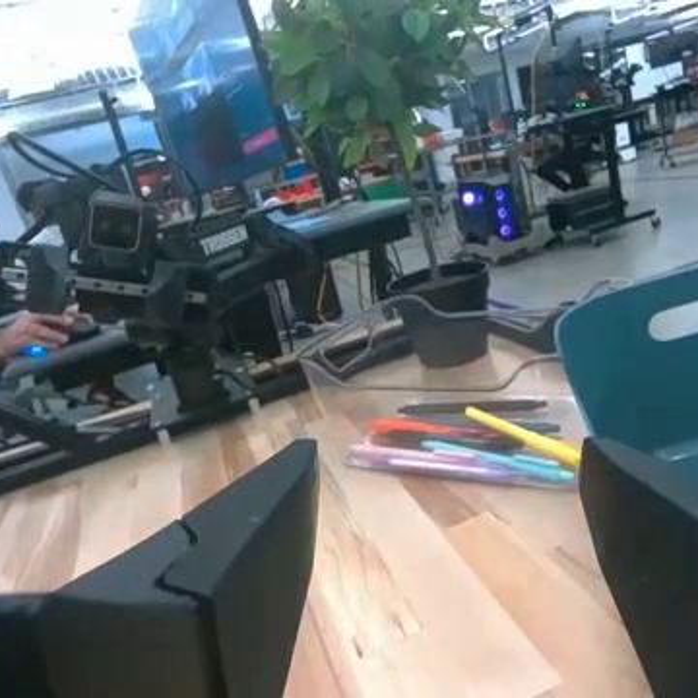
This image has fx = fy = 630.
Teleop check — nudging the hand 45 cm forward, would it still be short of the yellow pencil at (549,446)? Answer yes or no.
no

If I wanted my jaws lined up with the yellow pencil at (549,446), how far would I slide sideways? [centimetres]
right: 11.1

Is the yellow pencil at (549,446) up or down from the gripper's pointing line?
down

